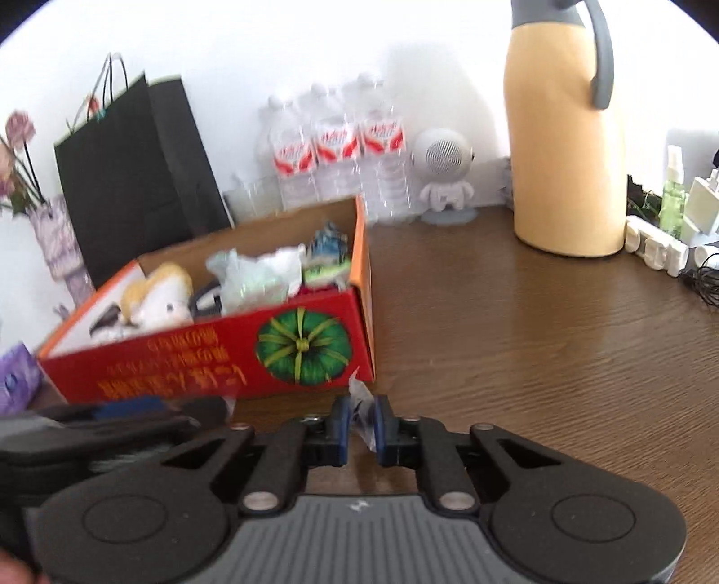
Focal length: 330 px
[request] How far away does the red cardboard box at (225, 355) sit from the point where this was shot? Round it.
[reply] Estimated at 8 inches.
